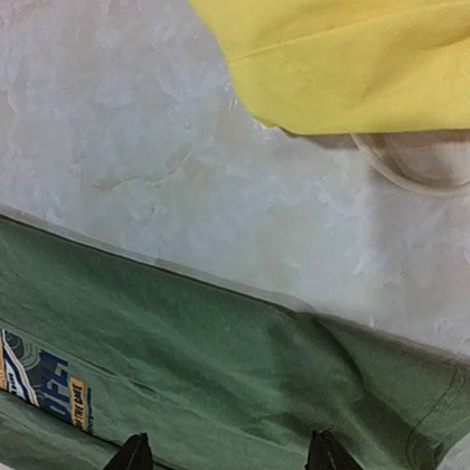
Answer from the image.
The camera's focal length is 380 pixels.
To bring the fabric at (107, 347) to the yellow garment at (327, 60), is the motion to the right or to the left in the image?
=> right
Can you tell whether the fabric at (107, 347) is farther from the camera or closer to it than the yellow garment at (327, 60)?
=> farther
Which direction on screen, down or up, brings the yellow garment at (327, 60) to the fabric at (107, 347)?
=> down
